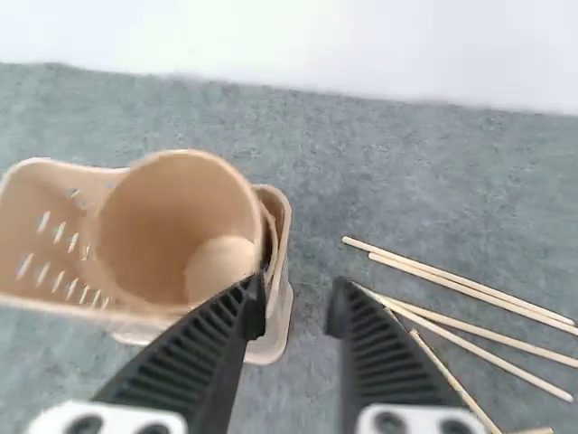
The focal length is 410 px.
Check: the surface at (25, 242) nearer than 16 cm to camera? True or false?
false
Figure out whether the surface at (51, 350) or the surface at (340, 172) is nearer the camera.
the surface at (51, 350)
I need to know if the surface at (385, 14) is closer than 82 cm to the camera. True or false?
true
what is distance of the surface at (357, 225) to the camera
37 cm
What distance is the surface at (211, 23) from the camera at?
38 cm
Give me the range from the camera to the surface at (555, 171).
39 cm
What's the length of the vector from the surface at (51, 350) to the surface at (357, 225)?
28 cm
